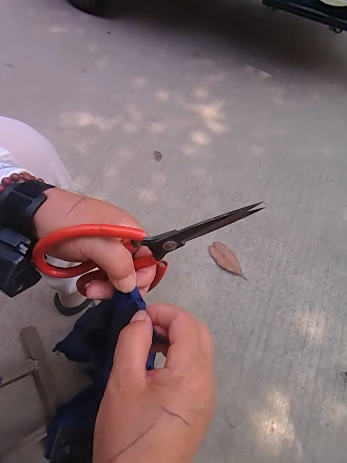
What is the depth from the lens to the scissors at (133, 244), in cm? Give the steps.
Opposite edges: (41, 238), (261, 210)
Physical size across the view ≈ 19.0 cm
Apparent size = √((261 - 41)² + (238 - 210)²) = 222 px
Focal length ≈ 270 px
Distance from the camera = focal length · physical size / apparent size = 270 · 19.0 / 222 = 23.1 cm
